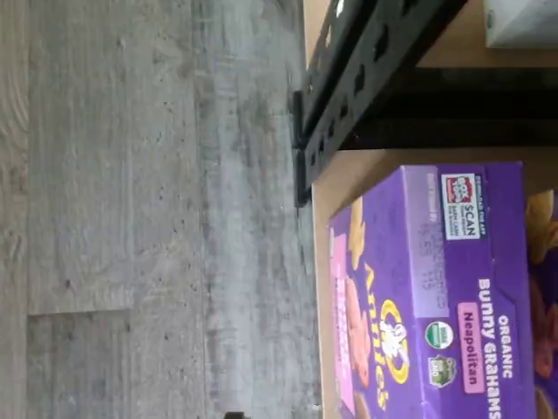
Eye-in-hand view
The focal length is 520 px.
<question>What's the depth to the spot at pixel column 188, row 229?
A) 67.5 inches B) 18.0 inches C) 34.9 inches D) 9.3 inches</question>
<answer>B</answer>
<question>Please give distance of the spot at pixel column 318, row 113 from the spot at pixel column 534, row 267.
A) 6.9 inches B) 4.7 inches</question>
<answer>A</answer>
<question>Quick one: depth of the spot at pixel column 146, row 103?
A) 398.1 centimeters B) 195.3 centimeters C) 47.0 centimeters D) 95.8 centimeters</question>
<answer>C</answer>
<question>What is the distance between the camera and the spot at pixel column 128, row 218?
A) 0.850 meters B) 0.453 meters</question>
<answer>B</answer>
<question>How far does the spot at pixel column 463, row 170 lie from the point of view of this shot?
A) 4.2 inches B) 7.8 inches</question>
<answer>B</answer>
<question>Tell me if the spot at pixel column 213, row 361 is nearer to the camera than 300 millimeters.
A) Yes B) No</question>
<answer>B</answer>
